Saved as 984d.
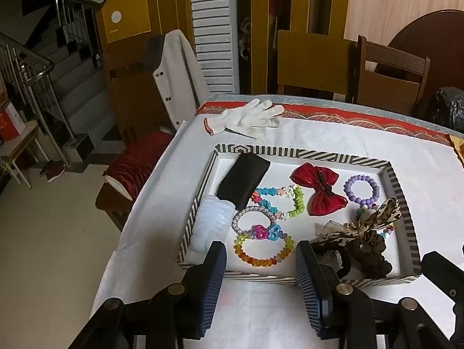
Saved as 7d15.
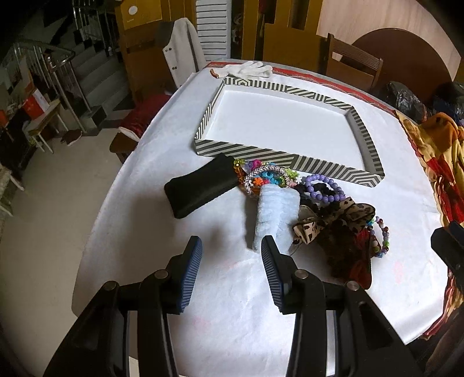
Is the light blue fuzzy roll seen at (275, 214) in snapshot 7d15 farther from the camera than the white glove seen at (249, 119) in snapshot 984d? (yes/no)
No

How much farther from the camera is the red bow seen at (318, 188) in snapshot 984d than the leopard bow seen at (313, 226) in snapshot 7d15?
0.186 meters

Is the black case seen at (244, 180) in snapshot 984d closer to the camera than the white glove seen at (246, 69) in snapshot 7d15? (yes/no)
Yes

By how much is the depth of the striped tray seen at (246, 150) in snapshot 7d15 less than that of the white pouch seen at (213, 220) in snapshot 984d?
0.043 meters

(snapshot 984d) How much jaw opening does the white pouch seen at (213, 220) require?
0.047 meters

